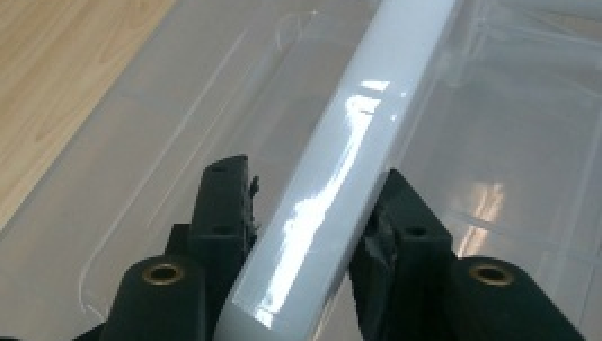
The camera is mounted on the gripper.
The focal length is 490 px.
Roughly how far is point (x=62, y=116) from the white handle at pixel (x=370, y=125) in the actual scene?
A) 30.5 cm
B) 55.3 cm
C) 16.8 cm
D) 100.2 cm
A
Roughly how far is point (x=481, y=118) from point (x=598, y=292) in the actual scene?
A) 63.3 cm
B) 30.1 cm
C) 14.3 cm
C
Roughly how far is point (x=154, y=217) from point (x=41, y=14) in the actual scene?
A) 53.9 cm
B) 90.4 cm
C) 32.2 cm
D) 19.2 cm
D
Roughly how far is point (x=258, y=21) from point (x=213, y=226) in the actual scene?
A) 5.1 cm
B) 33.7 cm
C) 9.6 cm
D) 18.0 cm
B
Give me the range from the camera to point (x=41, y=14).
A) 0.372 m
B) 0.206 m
A
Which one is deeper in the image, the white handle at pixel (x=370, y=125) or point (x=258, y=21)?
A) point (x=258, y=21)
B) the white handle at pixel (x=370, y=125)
A
